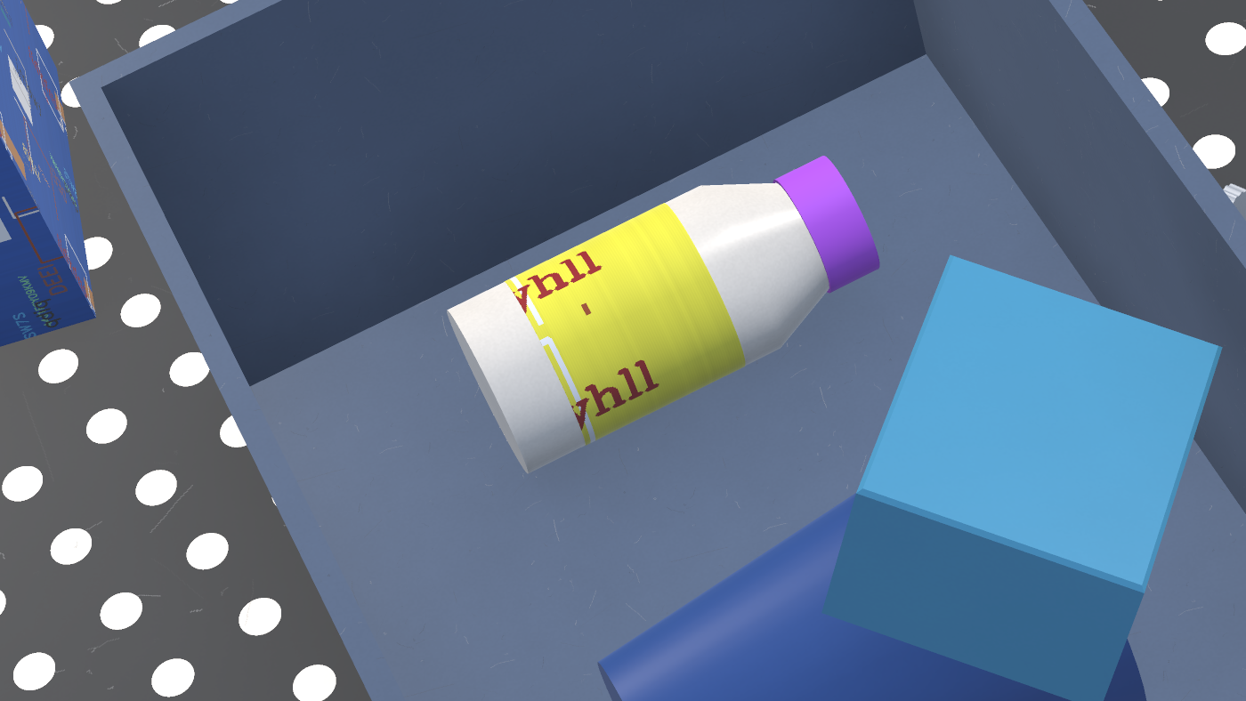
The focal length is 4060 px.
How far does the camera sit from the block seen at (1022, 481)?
788mm
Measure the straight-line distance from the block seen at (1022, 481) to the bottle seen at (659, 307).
168mm
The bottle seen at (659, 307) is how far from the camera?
938mm
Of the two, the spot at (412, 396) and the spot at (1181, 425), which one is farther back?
the spot at (412, 396)
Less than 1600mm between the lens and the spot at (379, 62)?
yes
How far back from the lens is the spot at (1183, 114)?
991mm
